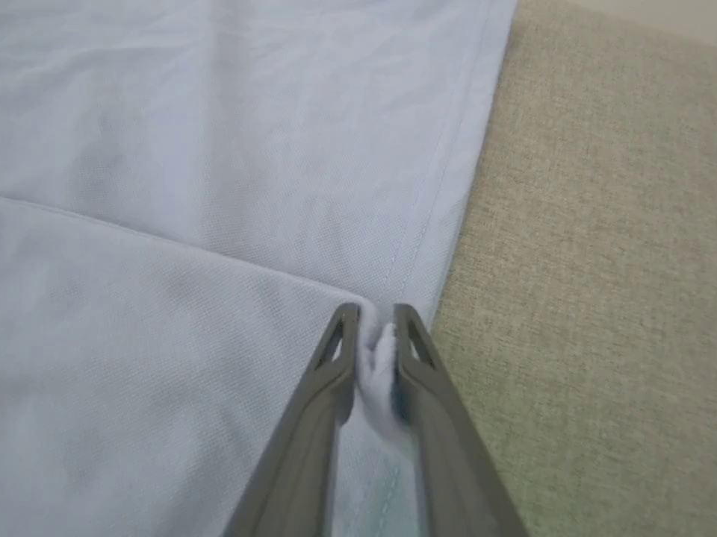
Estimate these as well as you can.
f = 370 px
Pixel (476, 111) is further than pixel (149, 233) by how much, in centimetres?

2.6 cm more distance.

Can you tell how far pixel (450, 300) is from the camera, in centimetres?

13.1 cm from the camera.

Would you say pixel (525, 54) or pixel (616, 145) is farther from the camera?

It's pixel (525, 54).

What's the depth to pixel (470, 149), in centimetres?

15.0 cm from the camera.

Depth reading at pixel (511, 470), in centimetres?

That's 11.2 cm.

